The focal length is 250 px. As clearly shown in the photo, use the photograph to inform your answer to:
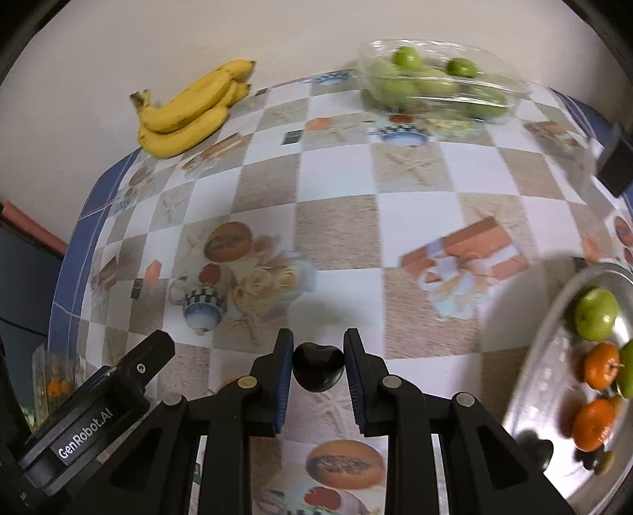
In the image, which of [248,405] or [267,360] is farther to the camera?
[267,360]

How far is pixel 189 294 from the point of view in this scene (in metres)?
0.199

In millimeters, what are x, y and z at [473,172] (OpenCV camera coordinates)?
(135, -76, 172)

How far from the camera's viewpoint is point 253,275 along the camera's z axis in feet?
0.615

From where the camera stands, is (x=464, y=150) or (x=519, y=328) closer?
(x=519, y=328)

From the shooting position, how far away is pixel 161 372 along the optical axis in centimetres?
17.7

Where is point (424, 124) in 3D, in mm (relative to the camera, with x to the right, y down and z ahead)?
(108, -135, 205)

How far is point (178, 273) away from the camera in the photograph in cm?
21.1

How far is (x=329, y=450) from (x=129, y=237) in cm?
33.7

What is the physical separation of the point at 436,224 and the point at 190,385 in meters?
0.232

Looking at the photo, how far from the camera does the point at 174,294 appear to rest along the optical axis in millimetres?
204

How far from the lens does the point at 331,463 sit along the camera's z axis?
0.118 meters

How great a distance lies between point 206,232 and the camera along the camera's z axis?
0.722 feet

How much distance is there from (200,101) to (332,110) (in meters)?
0.180

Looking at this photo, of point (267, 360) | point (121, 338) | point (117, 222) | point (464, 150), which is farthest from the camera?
point (117, 222)

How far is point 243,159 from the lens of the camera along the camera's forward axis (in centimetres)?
24.8

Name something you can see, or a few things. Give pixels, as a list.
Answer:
- silver tray (558,330)

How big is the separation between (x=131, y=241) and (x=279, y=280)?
24.0 centimetres
